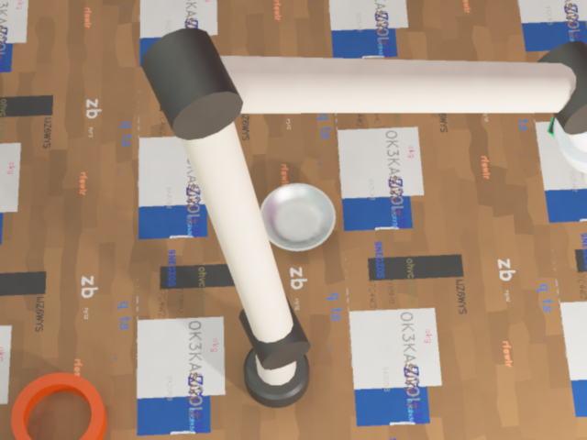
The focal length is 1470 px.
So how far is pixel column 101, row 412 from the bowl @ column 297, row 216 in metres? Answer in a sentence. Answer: The estimated distance from the bowl @ column 297, row 216 to pixel column 101, row 412 is 0.3 metres.
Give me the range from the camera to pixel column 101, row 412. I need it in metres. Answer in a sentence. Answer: Pixel column 101, row 412 sits 1.6 metres from the camera.
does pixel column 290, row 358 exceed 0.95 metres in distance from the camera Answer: Yes
